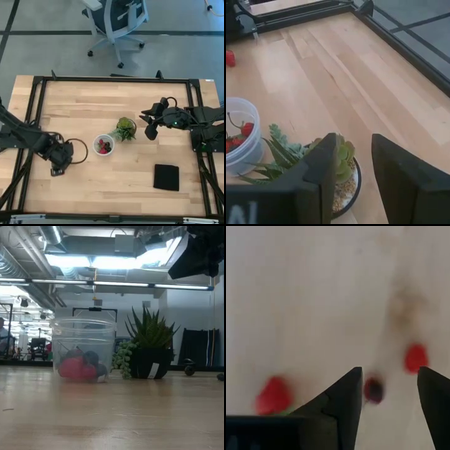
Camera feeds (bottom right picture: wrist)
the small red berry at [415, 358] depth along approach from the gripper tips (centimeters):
8.6
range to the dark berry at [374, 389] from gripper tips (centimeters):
10.6
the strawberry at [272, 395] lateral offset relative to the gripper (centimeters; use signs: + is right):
-10.7
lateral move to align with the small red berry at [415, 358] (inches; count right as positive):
+1.5
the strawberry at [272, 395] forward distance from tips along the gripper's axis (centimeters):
7.8
